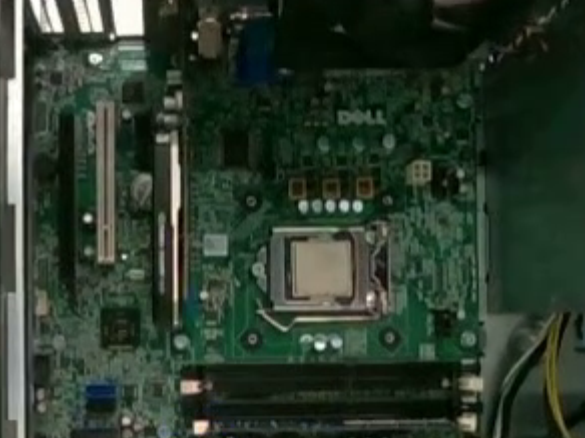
The camera sees the spot at x=387, y=315 at a depth of 44 centimeters.
The depth of the spot at x=527, y=331 is 46 centimeters.
In the real scene, the spot at x=327, y=297 and the spot at x=537, y=437 are separated by 14 centimeters, point to point.
The range from the camera to the spot at x=479, y=265 is 46 centimeters.
